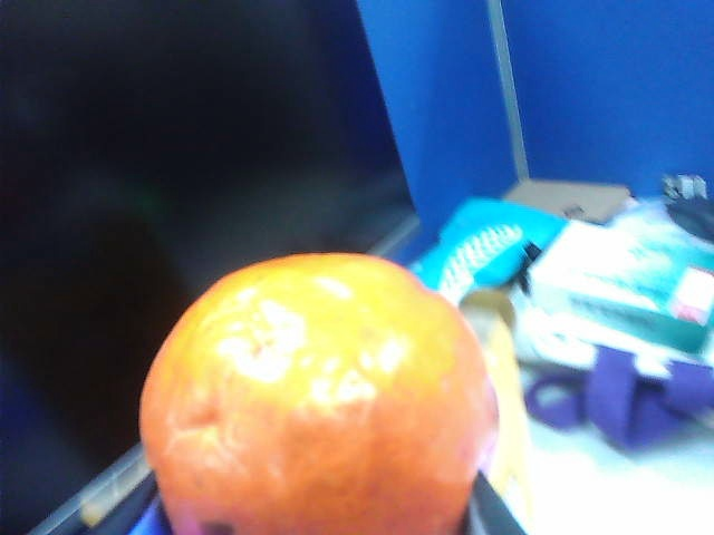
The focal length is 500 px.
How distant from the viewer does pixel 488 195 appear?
0.79 meters

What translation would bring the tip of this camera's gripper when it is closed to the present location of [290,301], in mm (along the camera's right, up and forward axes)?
(-5, 32, 2)

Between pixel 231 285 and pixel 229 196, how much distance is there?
10.59 inches

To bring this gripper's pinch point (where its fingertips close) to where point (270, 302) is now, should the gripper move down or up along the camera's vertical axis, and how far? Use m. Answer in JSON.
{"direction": "up", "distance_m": 0.031}

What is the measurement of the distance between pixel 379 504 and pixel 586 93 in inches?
28.59

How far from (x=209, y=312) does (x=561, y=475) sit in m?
0.42

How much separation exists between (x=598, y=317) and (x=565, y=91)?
0.39 m

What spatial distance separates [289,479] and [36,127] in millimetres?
276

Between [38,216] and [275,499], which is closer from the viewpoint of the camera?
[275,499]

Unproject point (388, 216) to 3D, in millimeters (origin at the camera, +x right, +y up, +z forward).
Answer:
(21, 49, 477)

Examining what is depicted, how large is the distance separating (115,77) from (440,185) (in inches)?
19.08

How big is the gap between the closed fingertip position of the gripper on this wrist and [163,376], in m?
0.03

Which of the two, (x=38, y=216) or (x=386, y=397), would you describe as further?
(x=38, y=216)

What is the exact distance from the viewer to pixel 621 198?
711 millimetres

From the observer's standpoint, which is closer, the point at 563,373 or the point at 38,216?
the point at 38,216

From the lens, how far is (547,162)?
2.585 feet

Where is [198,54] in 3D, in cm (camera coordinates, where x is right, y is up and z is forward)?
(-10.8, 13.8, 32.7)

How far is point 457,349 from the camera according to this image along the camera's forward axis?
0.330ft

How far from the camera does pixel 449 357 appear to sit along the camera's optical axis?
0.10m

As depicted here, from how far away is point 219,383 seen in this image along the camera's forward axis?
0.09m

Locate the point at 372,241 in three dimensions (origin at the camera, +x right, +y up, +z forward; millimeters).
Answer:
(5, 26, 467)

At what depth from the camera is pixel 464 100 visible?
703 millimetres

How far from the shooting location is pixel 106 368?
32.4cm

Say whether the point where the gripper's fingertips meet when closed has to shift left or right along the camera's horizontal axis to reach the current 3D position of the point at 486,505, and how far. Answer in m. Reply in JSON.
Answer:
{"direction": "right", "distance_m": 0.029}

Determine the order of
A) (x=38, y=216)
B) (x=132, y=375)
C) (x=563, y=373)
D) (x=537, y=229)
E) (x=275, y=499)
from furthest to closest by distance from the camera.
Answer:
(x=537, y=229)
(x=563, y=373)
(x=132, y=375)
(x=38, y=216)
(x=275, y=499)

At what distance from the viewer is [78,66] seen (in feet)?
0.93

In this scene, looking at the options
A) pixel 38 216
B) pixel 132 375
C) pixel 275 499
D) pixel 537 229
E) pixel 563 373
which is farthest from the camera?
pixel 537 229
